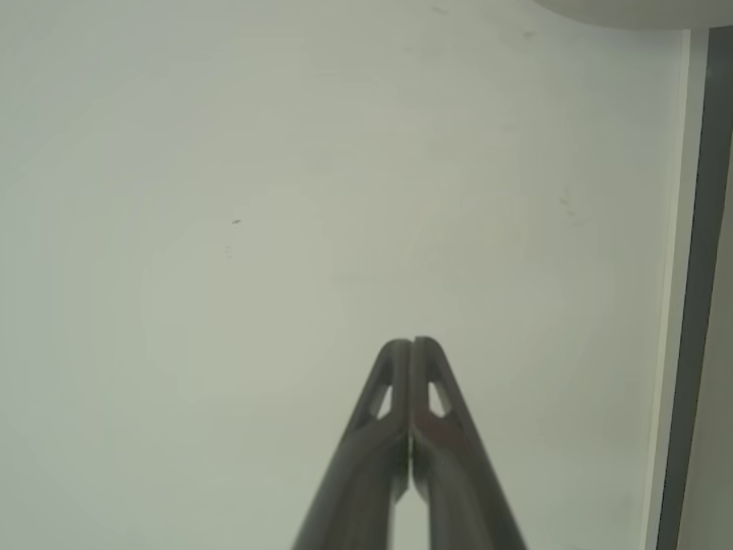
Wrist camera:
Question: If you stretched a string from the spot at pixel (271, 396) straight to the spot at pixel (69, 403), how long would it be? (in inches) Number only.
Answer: 9.5

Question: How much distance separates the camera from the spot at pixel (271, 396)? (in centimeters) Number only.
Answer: 64.8

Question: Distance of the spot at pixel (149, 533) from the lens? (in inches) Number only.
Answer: 26.9

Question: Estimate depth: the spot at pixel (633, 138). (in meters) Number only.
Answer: 0.592

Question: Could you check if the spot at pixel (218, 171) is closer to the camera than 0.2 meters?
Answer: No

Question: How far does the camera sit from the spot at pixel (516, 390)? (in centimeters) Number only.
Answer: 66.3

